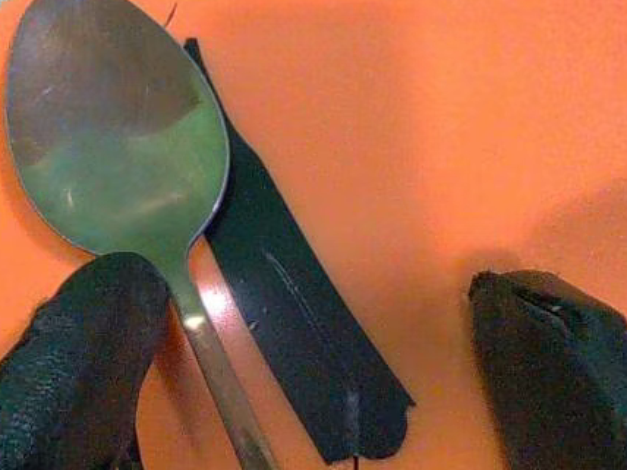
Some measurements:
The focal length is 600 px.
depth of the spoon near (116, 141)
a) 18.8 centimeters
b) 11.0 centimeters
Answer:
b
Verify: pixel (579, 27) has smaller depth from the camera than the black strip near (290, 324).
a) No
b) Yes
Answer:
a
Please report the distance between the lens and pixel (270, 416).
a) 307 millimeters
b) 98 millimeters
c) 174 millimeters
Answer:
b
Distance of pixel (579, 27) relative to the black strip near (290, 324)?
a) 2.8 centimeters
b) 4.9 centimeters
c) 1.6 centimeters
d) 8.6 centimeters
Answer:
d
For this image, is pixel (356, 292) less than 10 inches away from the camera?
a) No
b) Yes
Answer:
b
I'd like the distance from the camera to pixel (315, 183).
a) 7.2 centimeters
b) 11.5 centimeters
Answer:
b
